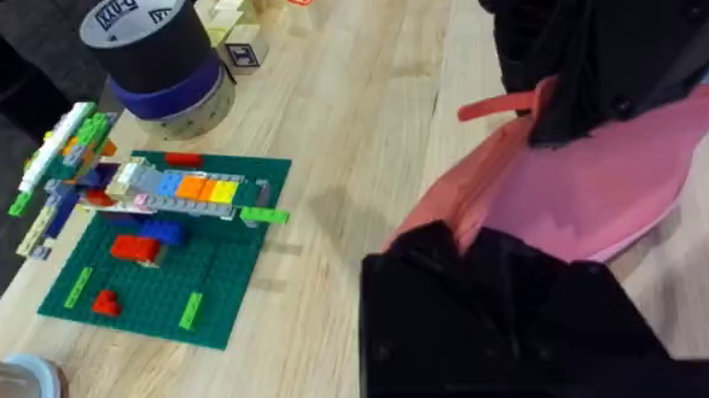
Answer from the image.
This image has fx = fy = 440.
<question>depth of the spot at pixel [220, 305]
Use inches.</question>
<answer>12.1in</answer>
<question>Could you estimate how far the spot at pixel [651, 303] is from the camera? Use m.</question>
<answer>0.262m</answer>
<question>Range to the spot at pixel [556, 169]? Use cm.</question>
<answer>21.6cm</answer>
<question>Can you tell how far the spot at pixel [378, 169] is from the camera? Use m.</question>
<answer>0.353m</answer>
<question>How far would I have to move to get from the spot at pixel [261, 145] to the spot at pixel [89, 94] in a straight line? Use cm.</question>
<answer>180.3cm</answer>
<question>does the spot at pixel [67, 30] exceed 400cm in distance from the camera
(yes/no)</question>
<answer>no</answer>
